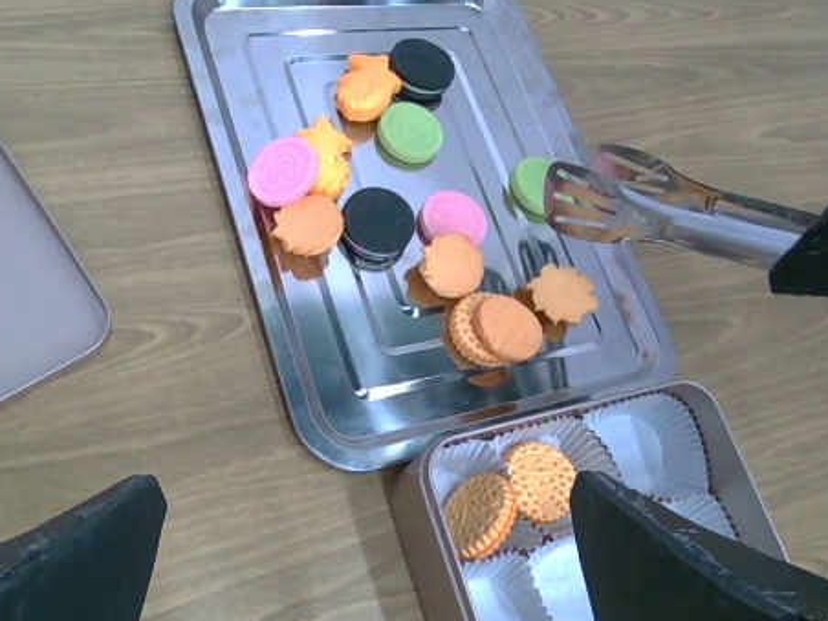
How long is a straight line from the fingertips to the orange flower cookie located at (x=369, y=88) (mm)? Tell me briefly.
Estimated at 388 mm.

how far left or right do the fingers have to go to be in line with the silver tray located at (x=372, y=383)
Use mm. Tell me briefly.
3 mm to the right.

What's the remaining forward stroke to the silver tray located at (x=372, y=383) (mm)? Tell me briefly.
I'd say 191 mm.

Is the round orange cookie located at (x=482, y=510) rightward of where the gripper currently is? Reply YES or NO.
YES

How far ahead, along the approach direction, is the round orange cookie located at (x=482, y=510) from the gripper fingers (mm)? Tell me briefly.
Still 111 mm.

